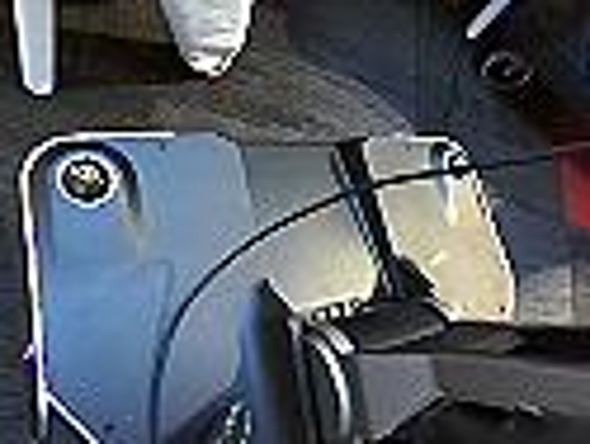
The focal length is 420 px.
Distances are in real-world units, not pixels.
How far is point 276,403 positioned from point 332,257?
0.212 meters

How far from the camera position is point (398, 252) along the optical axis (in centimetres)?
58.5

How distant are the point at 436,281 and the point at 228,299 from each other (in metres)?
0.313

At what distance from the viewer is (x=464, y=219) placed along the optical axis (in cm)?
67.4

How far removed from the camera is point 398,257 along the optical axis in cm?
58.1

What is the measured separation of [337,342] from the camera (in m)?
0.382

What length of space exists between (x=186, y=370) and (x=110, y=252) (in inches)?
5.40

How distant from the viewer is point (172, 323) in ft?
1.377

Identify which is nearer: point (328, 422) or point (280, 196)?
point (328, 422)

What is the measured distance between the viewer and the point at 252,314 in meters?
0.458

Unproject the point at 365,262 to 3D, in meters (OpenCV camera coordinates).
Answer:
(0.100, 0.057, 0.592)

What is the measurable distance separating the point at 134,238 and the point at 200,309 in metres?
0.099

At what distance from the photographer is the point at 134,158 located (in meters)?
0.457

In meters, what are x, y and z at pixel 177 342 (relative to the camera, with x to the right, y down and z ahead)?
(-0.116, 0.119, 0.416)

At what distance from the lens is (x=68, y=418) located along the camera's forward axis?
1.169ft

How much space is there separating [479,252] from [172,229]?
47.4 centimetres

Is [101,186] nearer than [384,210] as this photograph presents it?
Yes

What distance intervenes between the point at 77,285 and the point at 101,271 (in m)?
0.024

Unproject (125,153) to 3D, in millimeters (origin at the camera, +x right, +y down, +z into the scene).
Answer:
(-181, -73, 454)

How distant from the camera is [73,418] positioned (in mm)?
358

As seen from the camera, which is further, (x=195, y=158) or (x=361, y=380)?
(x=195, y=158)
